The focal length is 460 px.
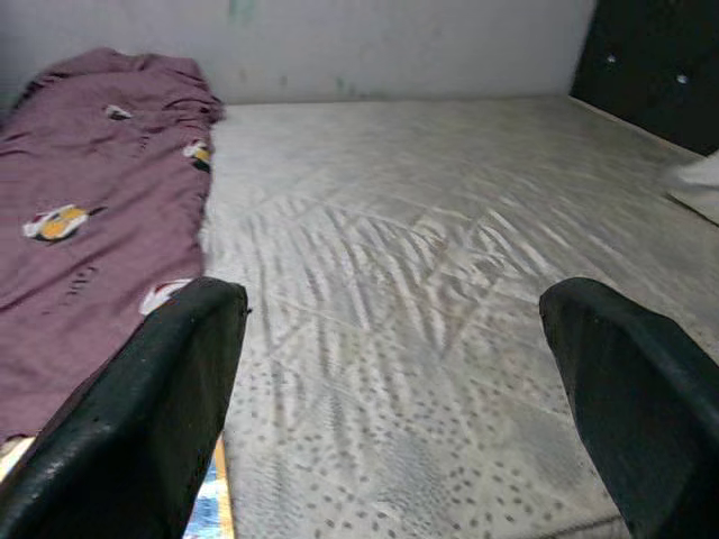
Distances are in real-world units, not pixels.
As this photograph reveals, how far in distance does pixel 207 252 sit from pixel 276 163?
0.368 meters

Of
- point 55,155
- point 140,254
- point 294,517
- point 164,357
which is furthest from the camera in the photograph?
point 55,155

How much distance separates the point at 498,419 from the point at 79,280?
58.6 cm

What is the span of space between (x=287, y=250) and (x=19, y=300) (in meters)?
0.372

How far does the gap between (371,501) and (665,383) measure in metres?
0.425

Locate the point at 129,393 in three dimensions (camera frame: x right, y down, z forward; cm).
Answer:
(-2.9, 1.6, 5.9)

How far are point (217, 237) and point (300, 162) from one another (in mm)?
349

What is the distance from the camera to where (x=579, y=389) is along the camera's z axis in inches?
3.59

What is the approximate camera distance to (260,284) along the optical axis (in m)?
0.689

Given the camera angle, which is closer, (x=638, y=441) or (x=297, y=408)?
(x=638, y=441)

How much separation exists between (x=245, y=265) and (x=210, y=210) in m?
0.198

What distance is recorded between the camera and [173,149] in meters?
1.002

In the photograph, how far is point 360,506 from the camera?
432 millimetres

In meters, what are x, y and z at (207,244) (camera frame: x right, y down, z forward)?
(-0.255, -0.035, 0.769)

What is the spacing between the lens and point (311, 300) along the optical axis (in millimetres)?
665

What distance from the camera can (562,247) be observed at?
81.0cm

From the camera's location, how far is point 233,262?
73.1 centimetres

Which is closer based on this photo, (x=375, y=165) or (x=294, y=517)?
(x=294, y=517)

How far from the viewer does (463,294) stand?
690 mm

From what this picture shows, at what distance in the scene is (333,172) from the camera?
1.021m

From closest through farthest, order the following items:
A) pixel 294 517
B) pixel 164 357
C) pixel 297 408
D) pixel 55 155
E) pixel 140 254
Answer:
pixel 164 357
pixel 294 517
pixel 297 408
pixel 140 254
pixel 55 155

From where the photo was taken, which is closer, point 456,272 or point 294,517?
point 294,517

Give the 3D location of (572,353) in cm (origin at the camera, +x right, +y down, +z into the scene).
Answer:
(4.3, 1.8, 9.3)
